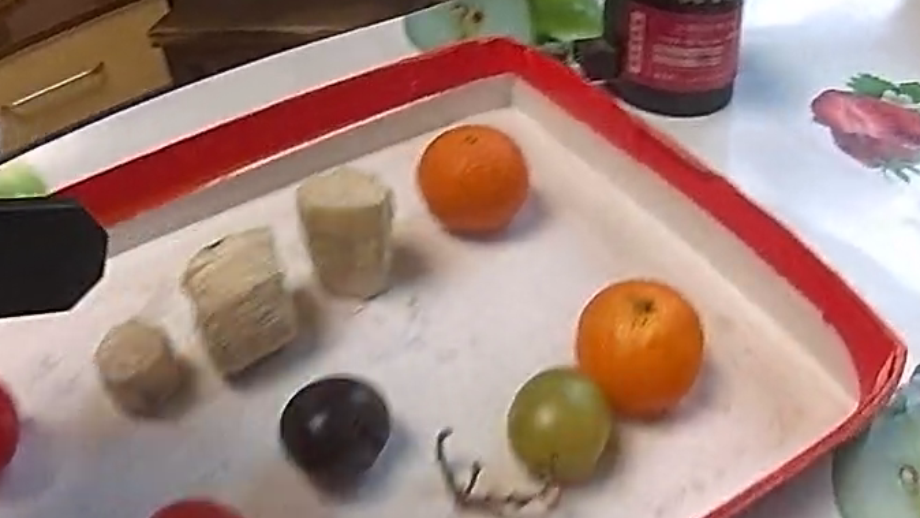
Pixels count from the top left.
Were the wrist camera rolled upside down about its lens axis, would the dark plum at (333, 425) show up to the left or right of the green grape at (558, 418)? right
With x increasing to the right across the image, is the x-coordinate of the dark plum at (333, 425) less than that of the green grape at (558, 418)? yes
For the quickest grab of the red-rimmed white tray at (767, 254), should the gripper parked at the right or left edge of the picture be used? right
